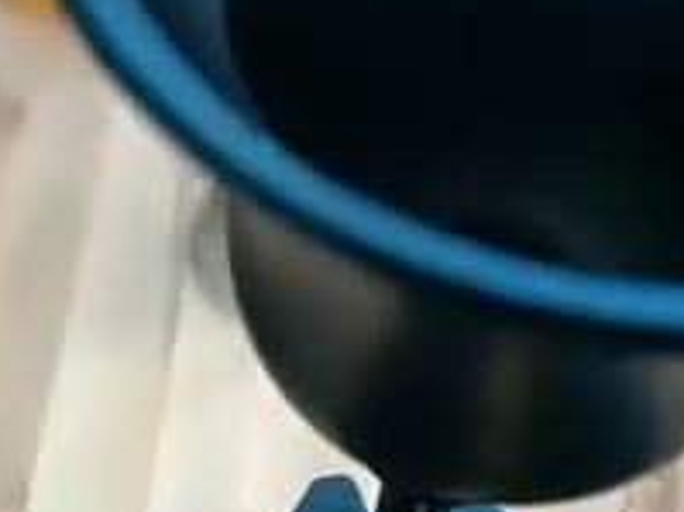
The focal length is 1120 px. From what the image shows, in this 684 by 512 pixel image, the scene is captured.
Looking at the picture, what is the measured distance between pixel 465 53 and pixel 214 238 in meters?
0.390

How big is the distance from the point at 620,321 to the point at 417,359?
0.054ft

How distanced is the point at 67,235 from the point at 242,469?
0.144m

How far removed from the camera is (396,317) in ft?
0.198

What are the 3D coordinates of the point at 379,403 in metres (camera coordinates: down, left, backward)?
(0.010, -0.002, -0.072)

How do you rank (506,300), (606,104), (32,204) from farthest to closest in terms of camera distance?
1. (32,204)
2. (606,104)
3. (506,300)

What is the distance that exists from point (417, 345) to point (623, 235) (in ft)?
0.146

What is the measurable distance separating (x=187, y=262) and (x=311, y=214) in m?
0.438

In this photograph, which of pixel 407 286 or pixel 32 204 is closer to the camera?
pixel 407 286

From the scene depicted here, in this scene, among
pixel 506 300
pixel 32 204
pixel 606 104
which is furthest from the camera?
pixel 32 204

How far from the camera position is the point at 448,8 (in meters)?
0.098

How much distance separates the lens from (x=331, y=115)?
0.320 ft

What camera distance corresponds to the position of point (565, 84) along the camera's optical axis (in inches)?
3.97

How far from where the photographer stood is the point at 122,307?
47.2 cm

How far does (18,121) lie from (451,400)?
50.5 centimetres

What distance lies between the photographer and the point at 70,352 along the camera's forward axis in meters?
0.457

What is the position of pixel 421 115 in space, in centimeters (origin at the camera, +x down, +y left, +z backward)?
(-1.2, -0.7, -10.1)

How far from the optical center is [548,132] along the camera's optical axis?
4.03 inches

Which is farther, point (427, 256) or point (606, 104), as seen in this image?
point (606, 104)

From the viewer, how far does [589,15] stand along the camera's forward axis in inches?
3.87

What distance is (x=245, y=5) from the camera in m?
0.088

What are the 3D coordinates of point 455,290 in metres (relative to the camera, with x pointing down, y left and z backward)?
(0.002, -0.005, -0.051)
